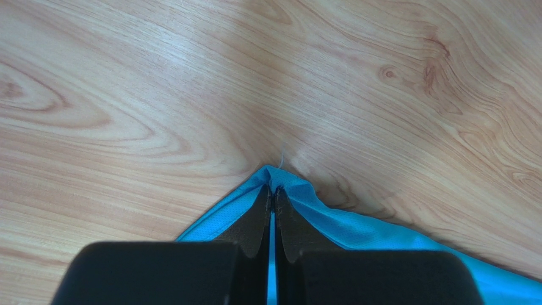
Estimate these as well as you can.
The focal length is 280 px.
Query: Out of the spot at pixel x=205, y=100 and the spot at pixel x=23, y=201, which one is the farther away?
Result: The spot at pixel x=23, y=201
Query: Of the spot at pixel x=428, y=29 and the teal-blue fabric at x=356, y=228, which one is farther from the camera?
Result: The teal-blue fabric at x=356, y=228
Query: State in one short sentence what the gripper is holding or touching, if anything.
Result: The gripper is pinching a piece of bright blue fabric.
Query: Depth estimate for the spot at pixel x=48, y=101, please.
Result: 11.5 cm
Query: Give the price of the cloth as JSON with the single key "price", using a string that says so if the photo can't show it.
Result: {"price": "can't tell from the photo"}
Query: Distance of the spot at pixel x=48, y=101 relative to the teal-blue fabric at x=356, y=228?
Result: 17.0 cm
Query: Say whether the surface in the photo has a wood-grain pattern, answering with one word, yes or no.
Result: Yes
